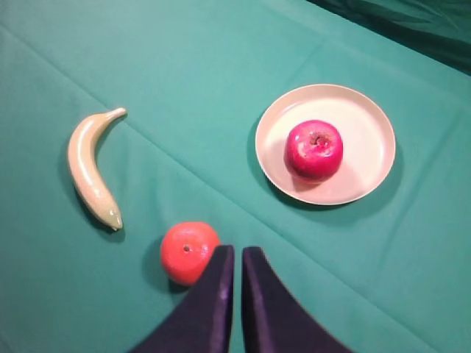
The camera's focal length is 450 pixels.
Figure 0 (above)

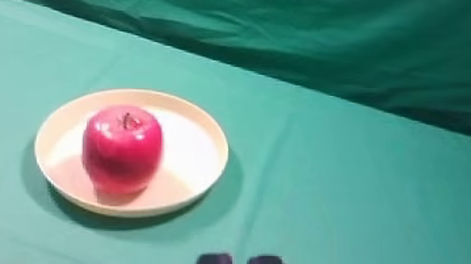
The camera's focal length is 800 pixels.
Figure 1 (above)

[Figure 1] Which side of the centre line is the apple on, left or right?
left
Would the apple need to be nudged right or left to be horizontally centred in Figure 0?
left
